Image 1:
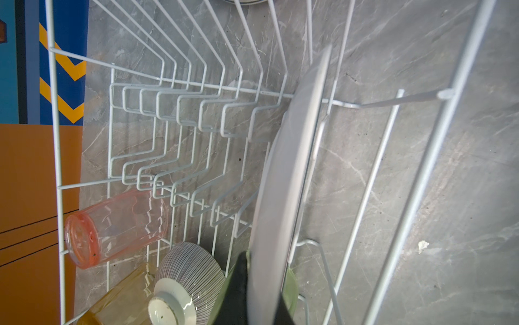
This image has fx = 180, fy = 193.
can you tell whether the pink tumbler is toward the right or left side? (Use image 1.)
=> left
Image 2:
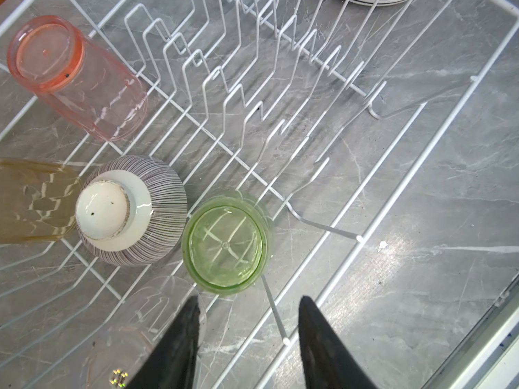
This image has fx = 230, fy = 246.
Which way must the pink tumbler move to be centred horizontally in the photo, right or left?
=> right
